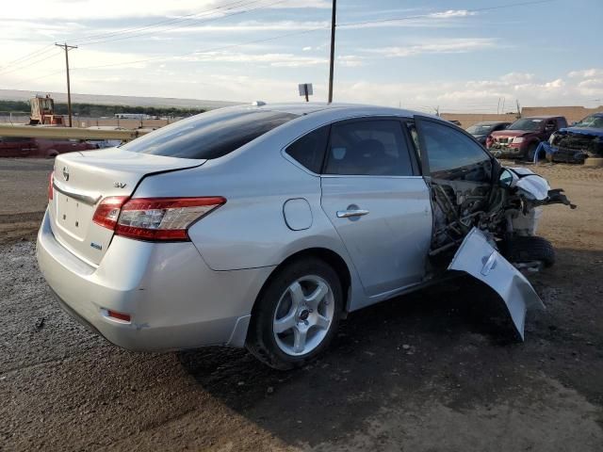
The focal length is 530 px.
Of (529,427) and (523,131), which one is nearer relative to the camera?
(529,427)

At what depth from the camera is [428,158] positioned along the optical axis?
419cm

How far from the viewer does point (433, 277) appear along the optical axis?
430 cm

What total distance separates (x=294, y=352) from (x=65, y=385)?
139 centimetres

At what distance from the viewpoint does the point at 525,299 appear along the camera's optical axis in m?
4.09

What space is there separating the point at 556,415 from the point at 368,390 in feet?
3.42

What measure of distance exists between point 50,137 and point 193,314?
21186 mm

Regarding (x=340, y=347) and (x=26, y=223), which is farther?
(x=26, y=223)

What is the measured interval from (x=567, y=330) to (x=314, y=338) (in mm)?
2065

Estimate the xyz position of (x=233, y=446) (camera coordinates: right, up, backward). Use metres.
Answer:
(-0.34, -1.11, -2.67)

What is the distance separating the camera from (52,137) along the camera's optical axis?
21.7m

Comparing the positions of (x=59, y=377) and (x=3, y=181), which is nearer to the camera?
(x=59, y=377)

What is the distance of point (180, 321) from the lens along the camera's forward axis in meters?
2.79

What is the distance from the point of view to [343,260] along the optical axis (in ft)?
11.4

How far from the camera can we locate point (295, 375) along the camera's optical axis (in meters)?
3.38

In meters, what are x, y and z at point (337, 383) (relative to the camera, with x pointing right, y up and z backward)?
(0.22, -0.97, -3.27)

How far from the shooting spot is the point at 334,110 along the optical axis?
3.74m

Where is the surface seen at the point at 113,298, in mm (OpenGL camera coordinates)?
(-951, -369, -2688)

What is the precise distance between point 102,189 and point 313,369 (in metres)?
1.72

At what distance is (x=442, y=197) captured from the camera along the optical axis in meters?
4.33

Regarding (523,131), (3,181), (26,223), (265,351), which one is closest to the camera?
(265,351)

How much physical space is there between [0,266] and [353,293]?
3.83m

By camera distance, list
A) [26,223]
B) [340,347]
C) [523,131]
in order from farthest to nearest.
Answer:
[523,131]
[26,223]
[340,347]
